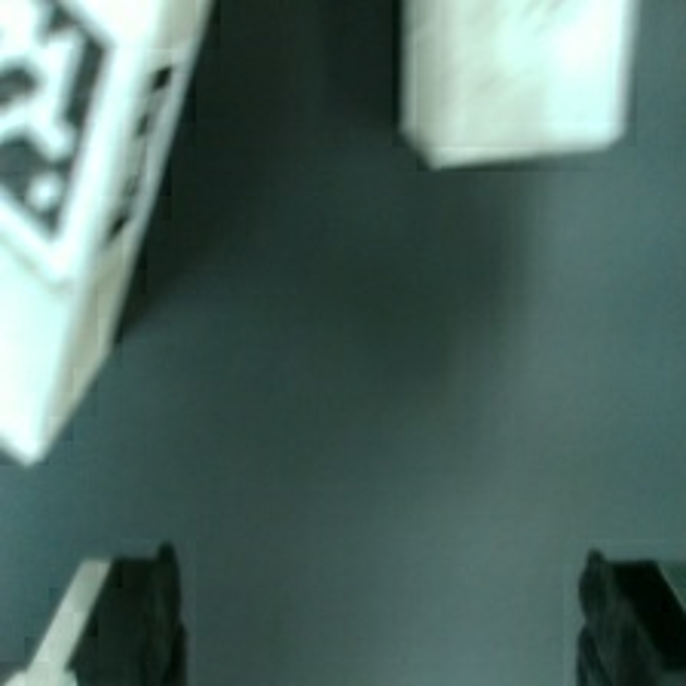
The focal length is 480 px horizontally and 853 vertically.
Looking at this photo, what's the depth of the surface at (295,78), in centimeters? 10.5
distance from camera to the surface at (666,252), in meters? 0.121
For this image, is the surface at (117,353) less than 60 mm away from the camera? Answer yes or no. no
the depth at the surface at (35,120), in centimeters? 7.4
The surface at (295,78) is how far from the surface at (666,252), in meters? 0.094
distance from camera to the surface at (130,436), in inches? 4.6
